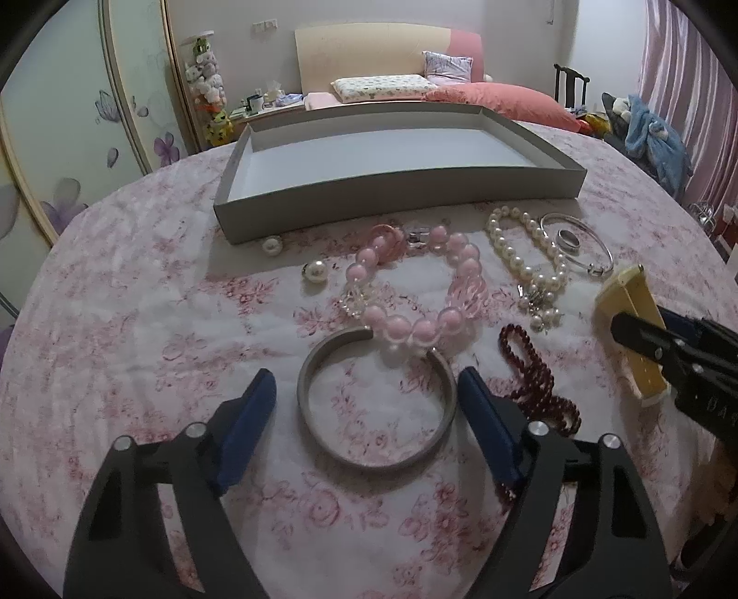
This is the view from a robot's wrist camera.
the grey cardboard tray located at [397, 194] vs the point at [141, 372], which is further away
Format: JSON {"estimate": "grey cardboard tray located at [397, 194]"}
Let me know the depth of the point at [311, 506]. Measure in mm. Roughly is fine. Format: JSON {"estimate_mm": 88}
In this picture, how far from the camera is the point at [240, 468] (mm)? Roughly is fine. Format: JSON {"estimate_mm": 69}
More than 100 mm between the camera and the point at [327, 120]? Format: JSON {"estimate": true}
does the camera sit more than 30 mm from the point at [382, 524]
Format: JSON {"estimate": true}
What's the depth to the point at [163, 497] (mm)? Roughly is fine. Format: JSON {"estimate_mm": 81}
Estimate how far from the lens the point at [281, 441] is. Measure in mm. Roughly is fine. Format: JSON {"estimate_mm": 105}
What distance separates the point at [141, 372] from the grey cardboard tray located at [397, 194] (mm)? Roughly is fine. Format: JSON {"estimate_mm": 199}
